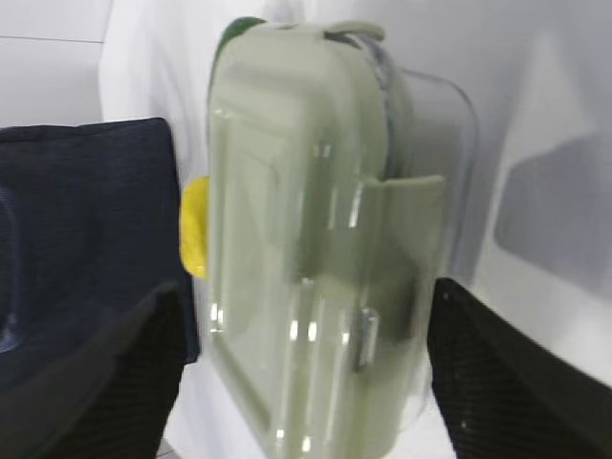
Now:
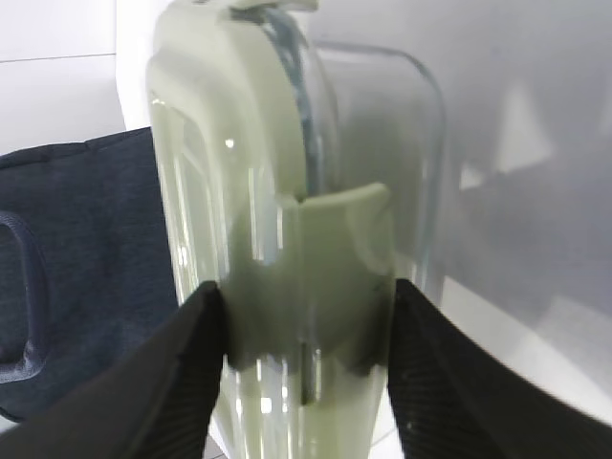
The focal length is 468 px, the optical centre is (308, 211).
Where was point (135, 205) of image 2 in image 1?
[123, 193]
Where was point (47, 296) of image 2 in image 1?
[33, 272]
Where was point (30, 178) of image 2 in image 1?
[21, 155]
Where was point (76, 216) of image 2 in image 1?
[65, 198]
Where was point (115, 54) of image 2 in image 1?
[102, 42]
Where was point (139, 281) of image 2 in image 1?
[119, 267]
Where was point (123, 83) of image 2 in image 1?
[109, 72]
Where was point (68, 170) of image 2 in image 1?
[59, 152]
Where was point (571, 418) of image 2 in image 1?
on the gripper
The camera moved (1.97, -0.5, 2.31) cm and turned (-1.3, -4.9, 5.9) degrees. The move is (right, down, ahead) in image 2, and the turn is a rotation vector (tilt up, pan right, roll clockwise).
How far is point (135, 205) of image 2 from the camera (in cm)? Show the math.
Same point in image 1: (123, 193)
Lens distortion: small
With the camera's turn undone = (123, 193) rotated by (1.3, 4.9, -5.9) degrees = (166, 200)
Disparity in x = 166 − 135 = 31 px
Pixels from centre = 166 − 308 = -142 px
Depth = (focal length × move right − pixels from centre × move ahead) / disparity = (468 × 1.97 − (-142) × 2.31) / 31 = (921.96 − (-328.02)) / 31 = 1249.98 / 31 = 40.3 cm
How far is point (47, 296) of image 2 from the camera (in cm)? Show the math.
Same point in image 1: (33, 272)
Lens distortion: small
With the camera's turn undone = (33, 272) rotated by (1.3, 4.9, -5.9) degrees = (92, 283)
Disparity in x = 92 − 47 = 45 px
Pixels from centre = 92 − 308 = -216 px
Depth = (focal length × move right − pixels from centre × move ahead) / disparity = (468 × 1.97 − (-216) × 2.31) / 45 = (921.96 − (-498.96)) / 45 = 1420.92 / 45 = 31.6 cm
